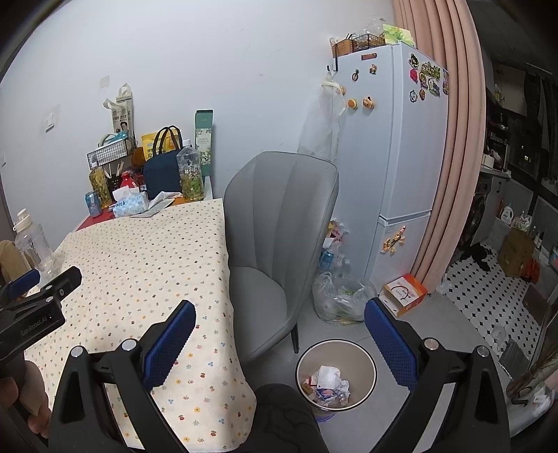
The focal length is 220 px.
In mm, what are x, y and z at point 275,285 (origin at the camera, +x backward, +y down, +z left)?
(-810, 177, 11)

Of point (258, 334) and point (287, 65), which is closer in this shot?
point (258, 334)

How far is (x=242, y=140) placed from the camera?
1.09 m

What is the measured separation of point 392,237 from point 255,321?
814 mm

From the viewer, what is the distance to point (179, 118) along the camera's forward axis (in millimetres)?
920

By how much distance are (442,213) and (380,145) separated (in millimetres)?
583

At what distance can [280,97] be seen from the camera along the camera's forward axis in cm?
101.4

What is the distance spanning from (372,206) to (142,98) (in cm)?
135.9

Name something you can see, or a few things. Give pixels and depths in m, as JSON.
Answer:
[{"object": "plastic bag", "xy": [344, 296], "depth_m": 1.056}, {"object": "fridge", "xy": [401, 150], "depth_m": 0.760}, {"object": "round waste bin", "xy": [303, 362], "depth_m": 0.598}, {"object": "grey chair", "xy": [279, 223], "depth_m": 0.759}]

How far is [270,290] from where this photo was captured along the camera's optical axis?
0.79m

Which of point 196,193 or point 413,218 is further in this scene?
point 413,218

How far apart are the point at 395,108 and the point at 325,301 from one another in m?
1.02

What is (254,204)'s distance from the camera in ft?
2.65

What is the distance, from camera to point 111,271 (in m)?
0.41

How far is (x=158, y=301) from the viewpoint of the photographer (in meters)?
0.35

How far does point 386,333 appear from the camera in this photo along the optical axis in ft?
0.27

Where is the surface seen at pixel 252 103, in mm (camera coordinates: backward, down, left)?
(-996, -741, 143)

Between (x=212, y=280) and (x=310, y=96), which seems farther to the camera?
(x=310, y=96)
